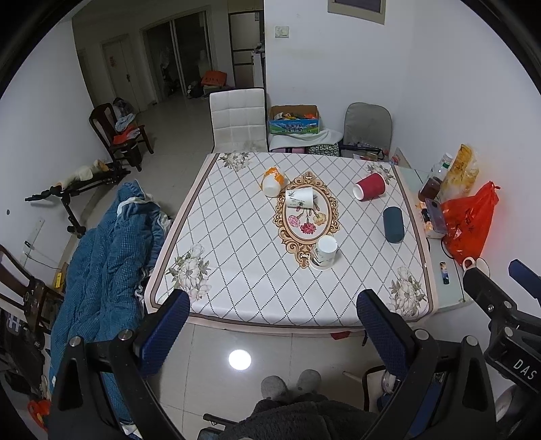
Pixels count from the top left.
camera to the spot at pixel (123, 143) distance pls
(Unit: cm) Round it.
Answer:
The spot at pixel (123, 143) has a depth from the camera of 175 cm.
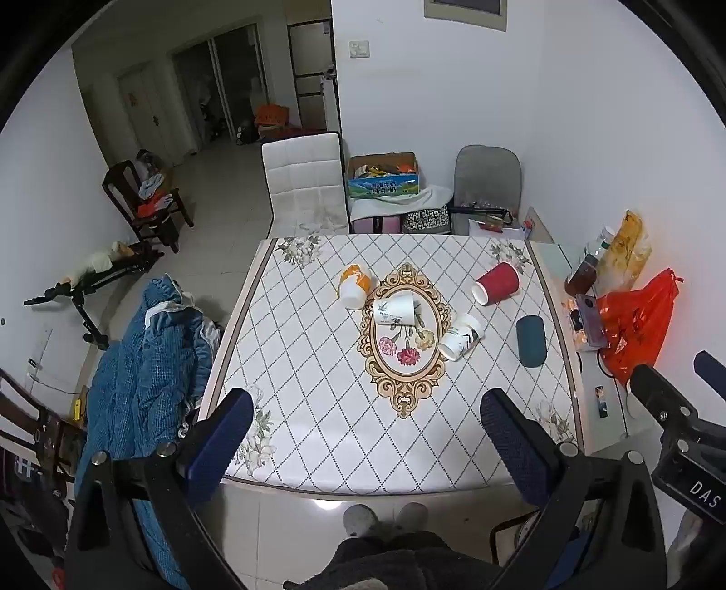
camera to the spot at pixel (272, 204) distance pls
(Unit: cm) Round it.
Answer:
The spot at pixel (272, 204) has a depth from the camera of 135 cm.
